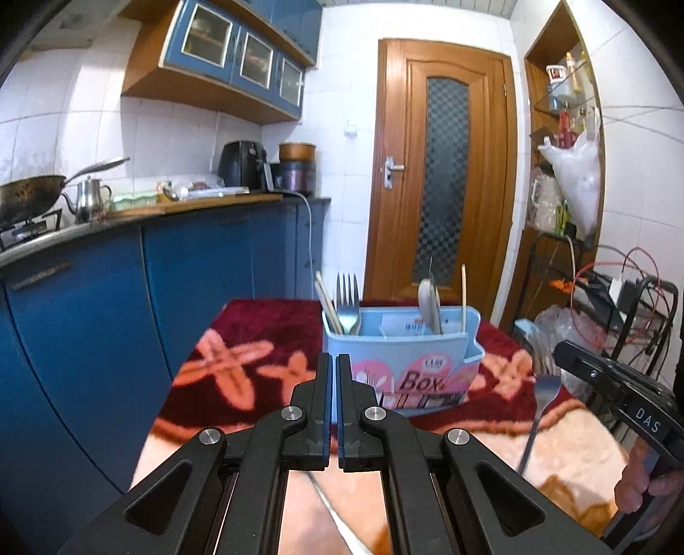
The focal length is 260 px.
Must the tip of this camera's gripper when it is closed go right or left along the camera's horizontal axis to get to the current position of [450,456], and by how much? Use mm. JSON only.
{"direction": "right", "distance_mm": 31}

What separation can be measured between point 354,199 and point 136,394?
4.818 feet

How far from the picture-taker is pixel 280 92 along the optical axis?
113.0 centimetres

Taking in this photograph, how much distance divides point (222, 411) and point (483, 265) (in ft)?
5.079

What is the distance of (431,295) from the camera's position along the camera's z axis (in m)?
0.285

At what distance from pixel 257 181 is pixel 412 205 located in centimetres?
83.4

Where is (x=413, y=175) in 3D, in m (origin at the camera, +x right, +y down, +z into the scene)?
(0.423, -0.647, 1.315)

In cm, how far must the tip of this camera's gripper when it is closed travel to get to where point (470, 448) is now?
8.2

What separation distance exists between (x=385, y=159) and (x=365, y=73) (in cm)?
63.4

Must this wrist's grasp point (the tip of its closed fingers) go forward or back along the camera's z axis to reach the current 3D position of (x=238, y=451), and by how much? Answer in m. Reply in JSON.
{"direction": "back", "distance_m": 0.067}

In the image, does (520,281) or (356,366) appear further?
(520,281)

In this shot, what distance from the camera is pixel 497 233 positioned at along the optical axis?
1.314 meters

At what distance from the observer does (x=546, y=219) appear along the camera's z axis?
945mm

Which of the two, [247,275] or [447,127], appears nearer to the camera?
[247,275]

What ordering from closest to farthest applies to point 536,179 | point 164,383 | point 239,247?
1. point 164,383
2. point 239,247
3. point 536,179

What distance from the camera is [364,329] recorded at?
293 mm

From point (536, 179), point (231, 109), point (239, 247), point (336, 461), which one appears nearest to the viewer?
point (336, 461)

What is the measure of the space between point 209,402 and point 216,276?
0.609 metres

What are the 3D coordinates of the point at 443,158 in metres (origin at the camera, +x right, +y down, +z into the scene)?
(0.597, -0.750, 1.251)

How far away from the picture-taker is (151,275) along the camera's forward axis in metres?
0.545

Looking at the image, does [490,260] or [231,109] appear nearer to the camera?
[231,109]

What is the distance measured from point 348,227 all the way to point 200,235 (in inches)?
41.74

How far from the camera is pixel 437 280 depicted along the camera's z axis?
4.952 ft

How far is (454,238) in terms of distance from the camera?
139.9cm

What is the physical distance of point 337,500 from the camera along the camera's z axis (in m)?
0.175

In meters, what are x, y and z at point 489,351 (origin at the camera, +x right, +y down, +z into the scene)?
(0.270, 0.104, 0.402)

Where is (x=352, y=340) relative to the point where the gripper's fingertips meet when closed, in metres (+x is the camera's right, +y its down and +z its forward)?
(0.015, 0.008, 0.098)
